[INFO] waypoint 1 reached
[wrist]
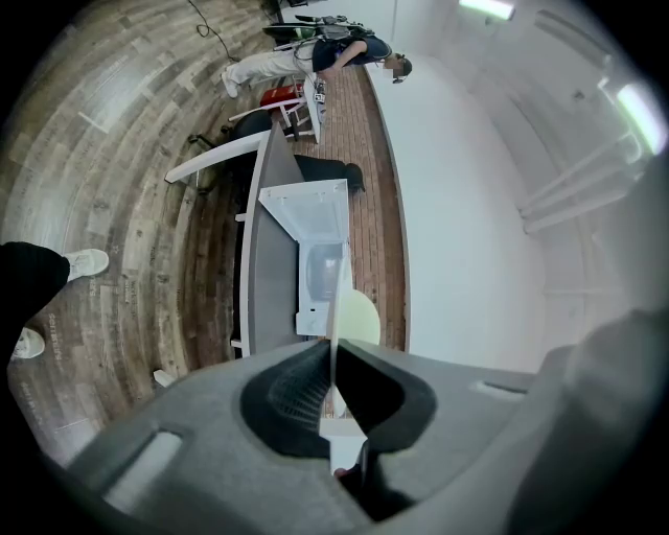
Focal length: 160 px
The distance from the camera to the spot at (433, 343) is 96.4 cm.
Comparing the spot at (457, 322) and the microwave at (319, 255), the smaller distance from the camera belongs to the microwave at (319, 255).
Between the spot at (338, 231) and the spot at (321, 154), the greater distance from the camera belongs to the spot at (321, 154).
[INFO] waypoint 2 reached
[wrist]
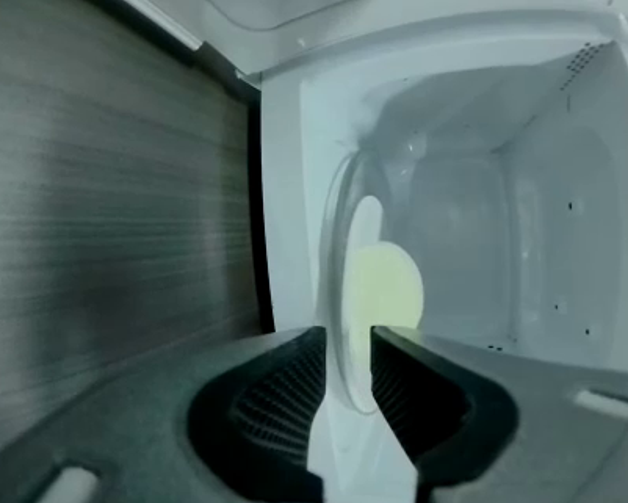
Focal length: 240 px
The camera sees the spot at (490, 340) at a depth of 28.7 cm.
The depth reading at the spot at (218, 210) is 12.6 cm.
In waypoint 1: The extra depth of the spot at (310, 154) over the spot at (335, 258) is 62.2 cm.
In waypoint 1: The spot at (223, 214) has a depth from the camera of 112.3 cm.
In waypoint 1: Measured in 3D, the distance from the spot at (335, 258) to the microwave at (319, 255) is 8.3 cm.
